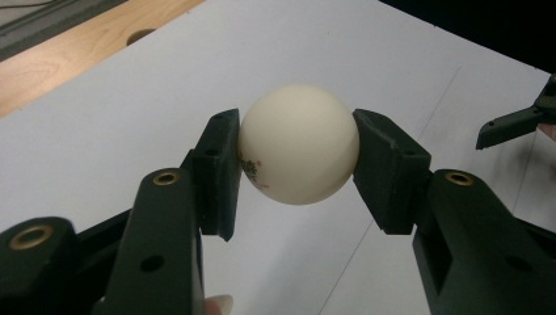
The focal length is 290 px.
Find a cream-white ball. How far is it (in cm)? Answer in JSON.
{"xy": [299, 142], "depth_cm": 9.6}
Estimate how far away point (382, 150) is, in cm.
9.0
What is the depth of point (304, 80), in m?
0.301
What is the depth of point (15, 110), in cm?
27.6
